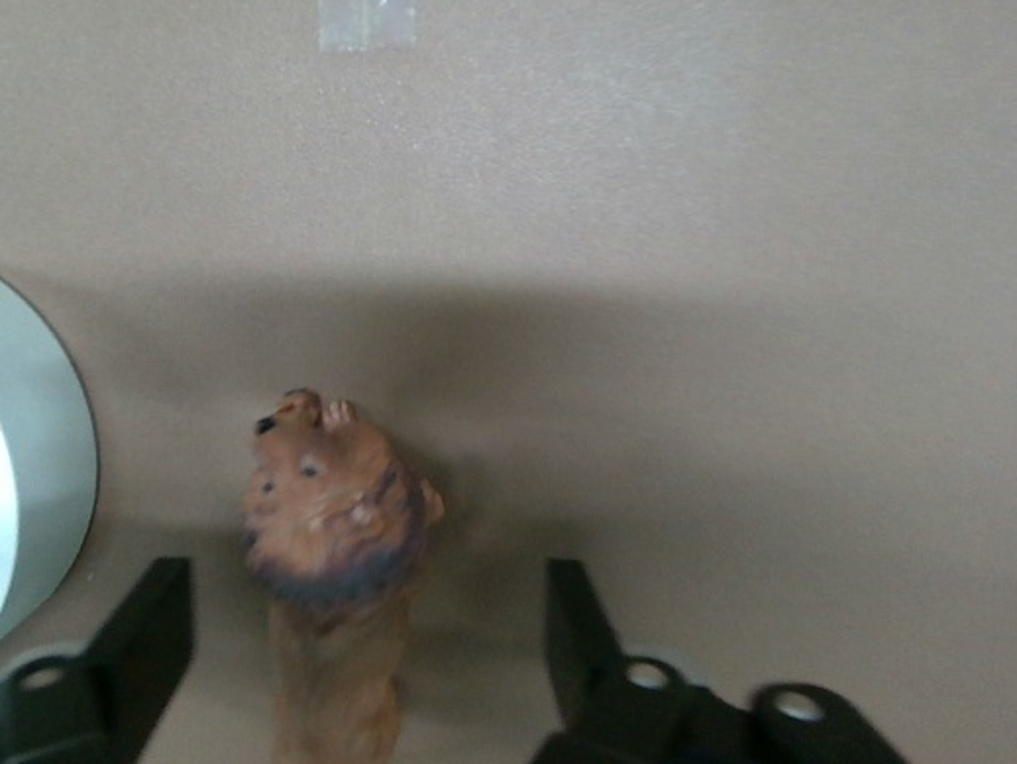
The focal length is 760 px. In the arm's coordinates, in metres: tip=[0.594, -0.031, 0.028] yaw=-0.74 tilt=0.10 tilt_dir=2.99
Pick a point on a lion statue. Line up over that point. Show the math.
Lion statue: pixel (338, 550)
Spot straight below the gripper: (368, 588)
Error right in the image ≈ 0.001 m
Error up in the image ≈ 0.028 m
Image right, in the arm's axes = (cos(yaw), sin(yaw)) = (cos(-0.74), sin(-0.74)) = (0.738, -0.674)
Image up, in the arm's axes = (-sin(yaw), cos(yaw)) = (0.674, 0.738)
Move = error right · image right + error up · image up = 0.001 · (0.738, -0.674) + 0.028 · (0.674, 0.738) = (0.020, 0.020) m
New position = tip + move = (0.594, -0.031) + (0.020, 0.020) = (0.614, -0.011) m
Length of the move = √(0.020² + 0.020²) = 0.028 m
Lined up already (within 0.02 m)? 0.028 ≥ 0.02, so no
